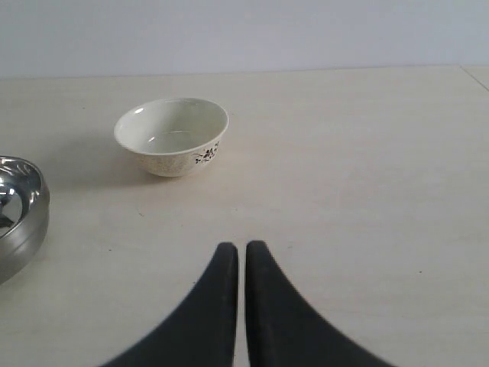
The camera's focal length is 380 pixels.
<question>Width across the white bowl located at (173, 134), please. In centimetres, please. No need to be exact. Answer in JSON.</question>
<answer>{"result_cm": 11}</answer>
